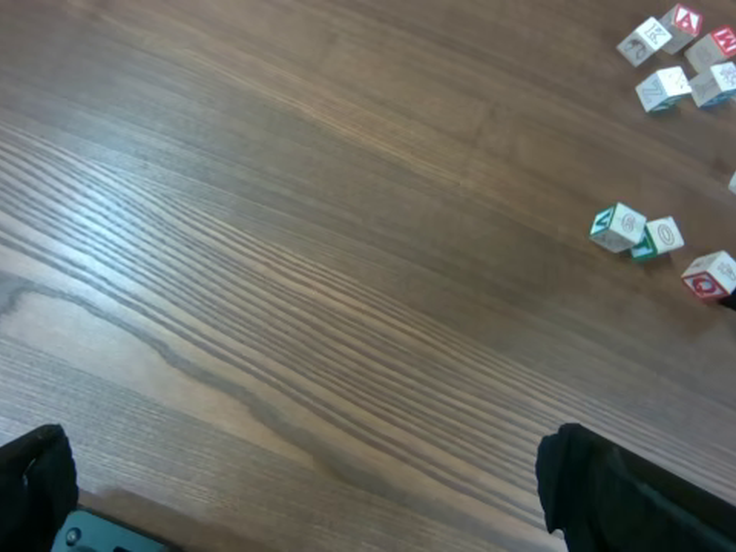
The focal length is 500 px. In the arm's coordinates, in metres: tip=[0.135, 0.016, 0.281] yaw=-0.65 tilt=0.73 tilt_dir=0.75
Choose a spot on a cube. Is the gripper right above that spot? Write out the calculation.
Cube: at (617, 224)
Going straight down, the gripper lands at: (253, 420)
Error right in the picture ≈ 0.311 m
Error up in the picture ≈ 0.168 m
Picture right, in the arm's axes = (cos(yaw), sin(yaw)) = (cos(-0.65), sin(-0.65)) = (0.796, -0.605)
Picture up, in the arm's axes = (-sin(yaw), cos(yaw)) = (0.605, 0.796)
Move = error right × picture right + error up × picture up = 0.311 × (0.796, -0.605) + 0.168 × (0.605, 0.796) = (0.349, -0.054) m
New position = tip + move = (0.135, 0.016) + (0.349, -0.054) = (0.484, -0.038) m
Distance to move = √(0.349² + (-0.054)²) = 0.353 m
Lined up (within 0.02 m)? 0.353 ≥ 0.02, so no
